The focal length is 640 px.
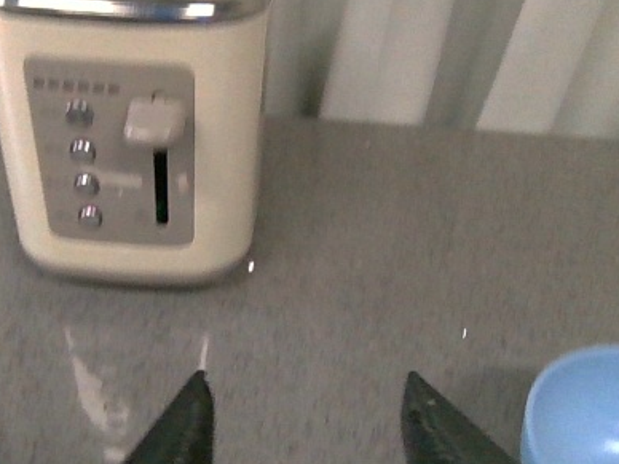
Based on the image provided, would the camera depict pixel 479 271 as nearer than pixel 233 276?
No

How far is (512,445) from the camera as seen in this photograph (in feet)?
1.086

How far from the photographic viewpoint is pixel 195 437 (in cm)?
8.0

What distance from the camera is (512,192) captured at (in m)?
0.571

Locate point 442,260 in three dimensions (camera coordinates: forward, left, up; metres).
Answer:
(0.470, -0.094, -0.021)

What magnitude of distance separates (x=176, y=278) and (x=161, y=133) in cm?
11.4

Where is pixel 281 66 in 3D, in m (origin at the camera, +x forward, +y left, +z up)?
(0.621, 0.028, 0.159)

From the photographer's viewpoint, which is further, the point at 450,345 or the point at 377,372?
the point at 450,345

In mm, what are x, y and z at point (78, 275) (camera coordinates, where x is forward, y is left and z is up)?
(382, 143, -27)

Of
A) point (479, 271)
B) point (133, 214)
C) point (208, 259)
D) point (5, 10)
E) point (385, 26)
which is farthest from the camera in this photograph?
point (385, 26)

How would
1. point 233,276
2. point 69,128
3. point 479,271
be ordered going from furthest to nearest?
point 479,271, point 233,276, point 69,128

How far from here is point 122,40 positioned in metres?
0.300

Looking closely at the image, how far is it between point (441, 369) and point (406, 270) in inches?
3.84

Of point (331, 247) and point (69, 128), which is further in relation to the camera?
point (331, 247)

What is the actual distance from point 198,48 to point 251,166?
0.276ft

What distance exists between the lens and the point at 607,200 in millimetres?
575

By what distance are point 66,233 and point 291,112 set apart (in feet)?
1.133

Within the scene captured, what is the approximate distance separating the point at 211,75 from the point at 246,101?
29 mm

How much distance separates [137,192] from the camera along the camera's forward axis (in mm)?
344

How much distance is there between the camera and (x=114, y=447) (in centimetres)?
30.0

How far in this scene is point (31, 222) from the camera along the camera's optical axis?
0.360 meters

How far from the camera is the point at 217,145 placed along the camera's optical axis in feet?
1.111

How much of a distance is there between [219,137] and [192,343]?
122mm
